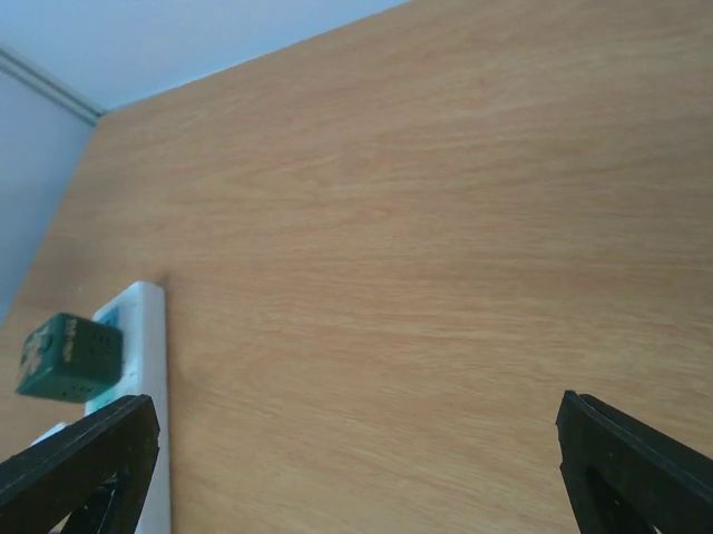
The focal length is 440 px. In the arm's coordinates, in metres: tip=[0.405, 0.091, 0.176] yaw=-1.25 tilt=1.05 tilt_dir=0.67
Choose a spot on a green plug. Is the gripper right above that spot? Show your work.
Green plug: at (69, 356)
Going straight down, the gripper lands at: (523, 465)
Gap right in the image ≈ -0.319 m
Gap up in the image ≈ 0.083 m
Image right, in the arm's axes = (cos(yaw), sin(yaw)) = (cos(-1.25), sin(-1.25)) = (0.315, -0.949)
Image up, in the arm's axes = (-sin(yaw), cos(yaw)) = (0.949, 0.315)
Move = gap right * image right + gap up * image up = -0.319 * (0.315, -0.949) + 0.083 * (0.949, 0.315) = (-0.022, 0.329) m
New position = tip + move = (0.405, 0.091) + (-0.022, 0.329) = (0.383, 0.420) m
Distance to move = sqrt((-0.022)^2 + 0.329^2) = 0.330 m
Lined up (within 0.02 m)? 0.330 >= 0.02, so no
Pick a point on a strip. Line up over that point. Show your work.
Strip: at (145, 334)
Going straight down, the gripper lands at: (523, 465)
Gap right in the image ≈ -0.304 m
Gap up in the image ≈ 0.115 m
Image right, in the arm's axes = (cos(yaw), sin(yaw)) = (cos(-1.25), sin(-1.25)) = (0.315, -0.949)
Image up, in the arm's axes = (-sin(yaw), cos(yaw)) = (0.949, 0.315)
Move = gap right * image right + gap up * image up = -0.304 * (0.315, -0.949) + 0.115 * (0.949, 0.315) = (0.013, 0.325) m
New position = tip + move = (0.405, 0.091) + (0.013, 0.325) = (0.418, 0.416) m
Distance to move = sqrt(0.013^2 + 0.325^2) = 0.325 m
Lined up before moving (within 0.02 m)? 0.325 >= 0.02, so no
